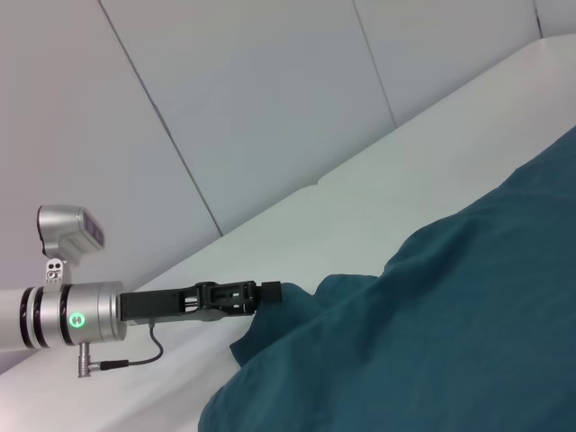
Of pixel (282, 42) and pixel (558, 43), which one is farther from the camera?
Pixel (558, 43) is the more distant one.

Pixel (318, 83) is how far from the camera, in cm?
92.2 cm or so.

Tell me the distance from the viewpoint to pixel (515, 301). (Unit: cm)
Approximately 45.1 cm.

In this picture, how far from the camera is pixel (442, 155), in cm?
Around 79.6 cm.

What's the camera depth reading for pixel (444, 38), in cm?
Estimated at 101.6 cm.

How far would I have to move to get from pixel (318, 83) to pixel (442, 155) in a straight line, in cm?
Around 25.5 cm, point to point.

the depth at pixel (544, 305), in cm?
Its depth is about 43.3 cm.

